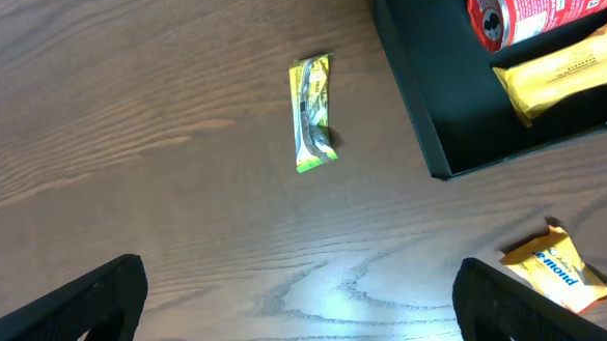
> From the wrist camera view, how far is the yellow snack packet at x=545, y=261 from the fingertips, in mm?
305 millimetres.
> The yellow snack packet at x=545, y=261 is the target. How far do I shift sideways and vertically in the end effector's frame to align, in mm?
221 millimetres right, 144 millimetres down.
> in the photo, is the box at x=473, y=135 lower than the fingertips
Nope.
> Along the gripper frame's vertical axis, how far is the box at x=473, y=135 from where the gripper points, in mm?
58 millimetres down.
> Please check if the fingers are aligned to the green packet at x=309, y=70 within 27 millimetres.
Yep.
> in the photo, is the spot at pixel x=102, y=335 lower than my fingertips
Yep.
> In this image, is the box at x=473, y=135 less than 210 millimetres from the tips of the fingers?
Nope.
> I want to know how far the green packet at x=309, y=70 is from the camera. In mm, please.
348 millimetres.
